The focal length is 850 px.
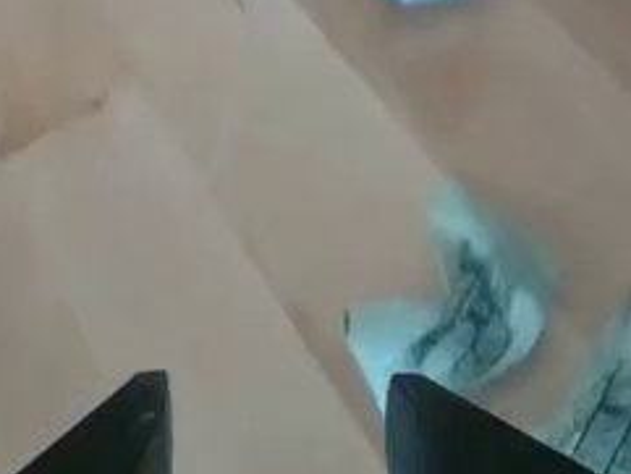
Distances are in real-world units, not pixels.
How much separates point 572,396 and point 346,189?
0.212ft

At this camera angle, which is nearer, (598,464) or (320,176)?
(598,464)

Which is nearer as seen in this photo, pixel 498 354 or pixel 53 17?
pixel 498 354

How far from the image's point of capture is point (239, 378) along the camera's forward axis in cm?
18.0

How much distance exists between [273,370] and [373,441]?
0.03 m

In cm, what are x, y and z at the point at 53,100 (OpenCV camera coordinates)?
(-7.1, -3.7, 22.2)

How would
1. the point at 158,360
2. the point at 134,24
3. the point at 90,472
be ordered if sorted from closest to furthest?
the point at 90,472
the point at 158,360
the point at 134,24

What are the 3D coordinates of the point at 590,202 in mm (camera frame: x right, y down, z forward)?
(56, -7, 184)

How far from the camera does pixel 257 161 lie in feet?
0.67

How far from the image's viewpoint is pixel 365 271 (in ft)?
0.61

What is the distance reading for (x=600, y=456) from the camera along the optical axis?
152 mm

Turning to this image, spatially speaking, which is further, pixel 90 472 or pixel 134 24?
pixel 134 24

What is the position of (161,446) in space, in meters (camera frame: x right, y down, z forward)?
(-0.016, 0.022, 0.087)

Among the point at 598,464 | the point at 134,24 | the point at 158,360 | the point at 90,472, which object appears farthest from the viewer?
the point at 134,24

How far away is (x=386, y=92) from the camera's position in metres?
0.20

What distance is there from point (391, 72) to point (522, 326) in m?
0.07

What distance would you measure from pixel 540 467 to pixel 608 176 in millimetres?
117

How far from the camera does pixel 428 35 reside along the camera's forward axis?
0.686ft

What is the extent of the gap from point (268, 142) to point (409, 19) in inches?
1.81

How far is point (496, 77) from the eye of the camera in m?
0.20

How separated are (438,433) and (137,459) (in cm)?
3.1

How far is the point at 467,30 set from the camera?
20.8 cm

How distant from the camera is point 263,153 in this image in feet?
0.67
